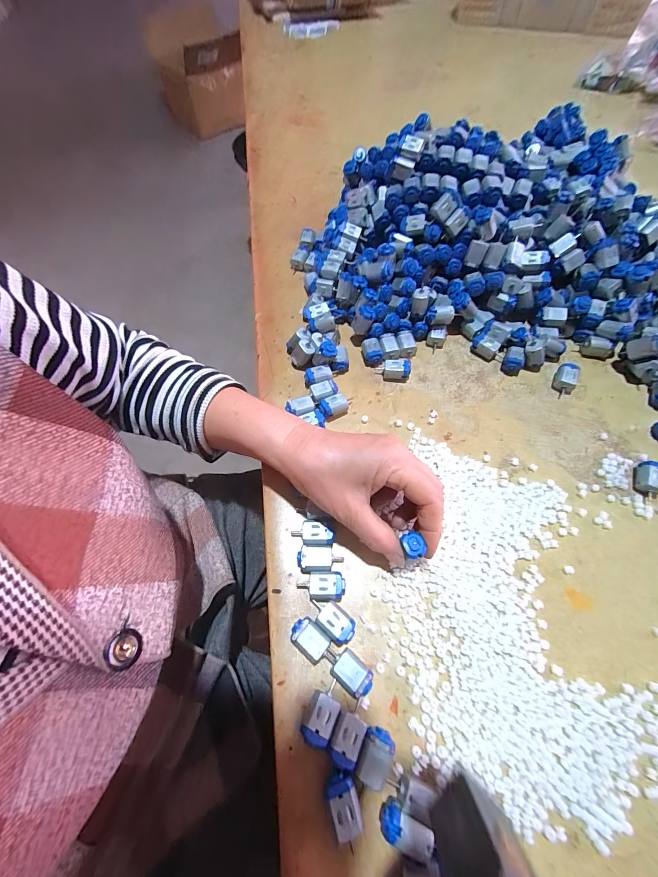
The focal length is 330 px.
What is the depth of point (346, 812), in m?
0.190
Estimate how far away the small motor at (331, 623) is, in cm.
24.4
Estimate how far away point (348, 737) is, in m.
0.206
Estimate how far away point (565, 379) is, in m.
0.331
